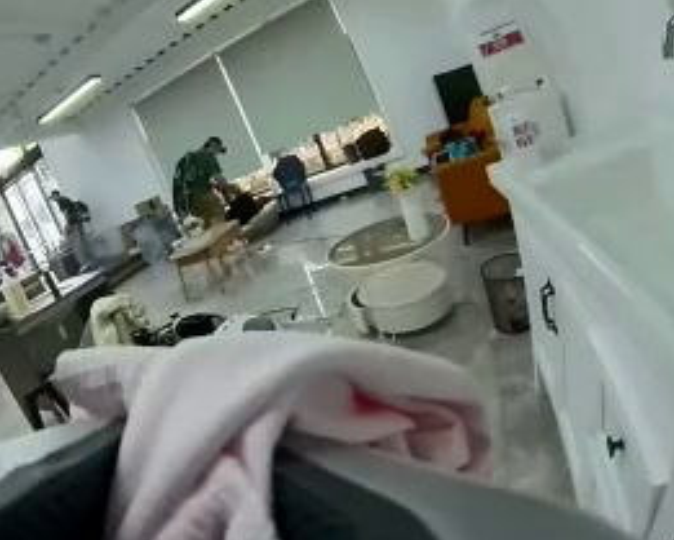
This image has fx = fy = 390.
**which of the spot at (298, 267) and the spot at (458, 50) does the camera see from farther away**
The spot at (458, 50), by depth.

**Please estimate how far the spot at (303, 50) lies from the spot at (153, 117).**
I'd say 2.39 m.

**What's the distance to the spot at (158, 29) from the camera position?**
It's roughly 3.85 m from the lens.

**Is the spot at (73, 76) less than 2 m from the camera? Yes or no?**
No.

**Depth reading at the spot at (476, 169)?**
Around 2.60 m.

